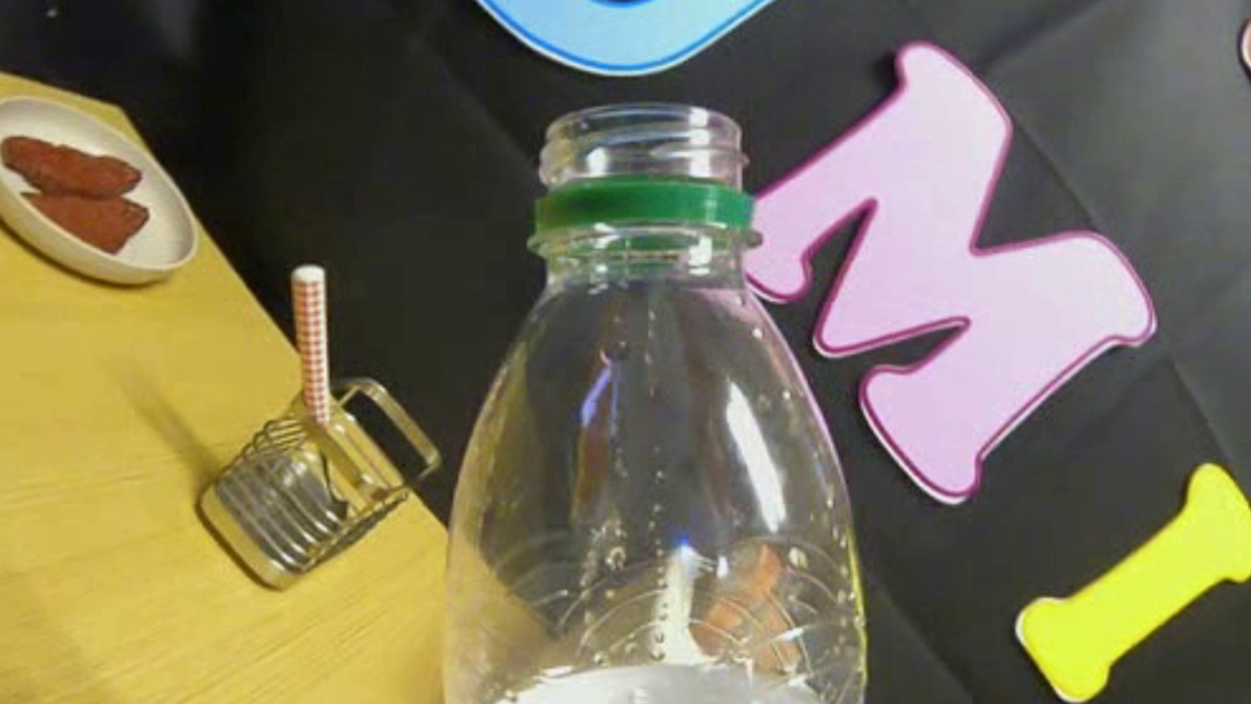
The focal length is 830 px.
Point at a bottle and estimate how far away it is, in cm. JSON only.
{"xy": [654, 576], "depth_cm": 9.8}
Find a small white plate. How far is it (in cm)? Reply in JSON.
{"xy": [148, 259], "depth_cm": 52.8}
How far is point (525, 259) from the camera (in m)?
0.649
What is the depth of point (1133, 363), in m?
0.656
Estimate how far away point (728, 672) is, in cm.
9.9
